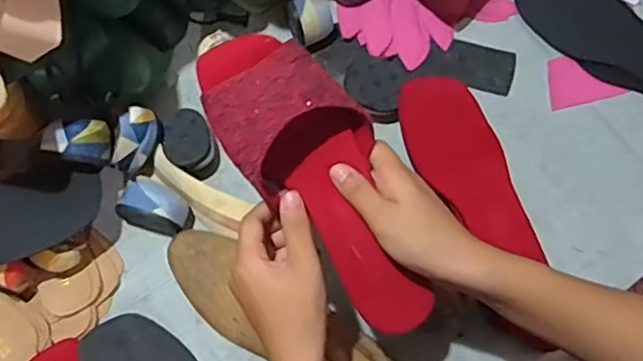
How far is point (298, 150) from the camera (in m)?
0.42
